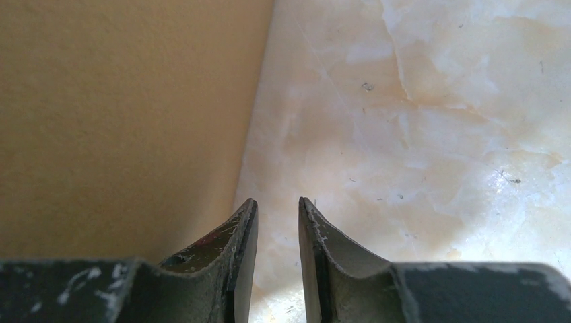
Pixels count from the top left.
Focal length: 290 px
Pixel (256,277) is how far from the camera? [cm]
about 24.6 centimetres

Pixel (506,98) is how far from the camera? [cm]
about 13.3 centimetres

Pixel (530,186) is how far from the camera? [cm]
about 13.7 centimetres

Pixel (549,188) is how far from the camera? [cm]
about 13.4 centimetres

